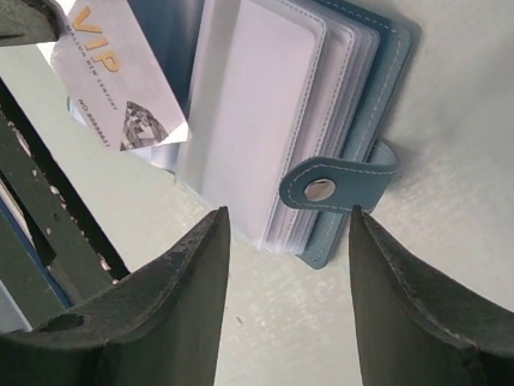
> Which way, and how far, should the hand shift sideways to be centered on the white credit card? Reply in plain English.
That's 7.5 centimetres to the left.
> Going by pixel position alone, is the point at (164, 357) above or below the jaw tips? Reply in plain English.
The point at (164, 357) appears below the jaw tips in the photo.
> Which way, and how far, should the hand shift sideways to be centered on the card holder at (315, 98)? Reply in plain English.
That's 0.9 centimetres to the right.
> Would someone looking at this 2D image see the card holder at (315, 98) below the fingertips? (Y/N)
N.
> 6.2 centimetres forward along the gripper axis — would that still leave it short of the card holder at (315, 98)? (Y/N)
N.
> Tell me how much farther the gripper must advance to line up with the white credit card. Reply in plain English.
Something like 8.1 centimetres.
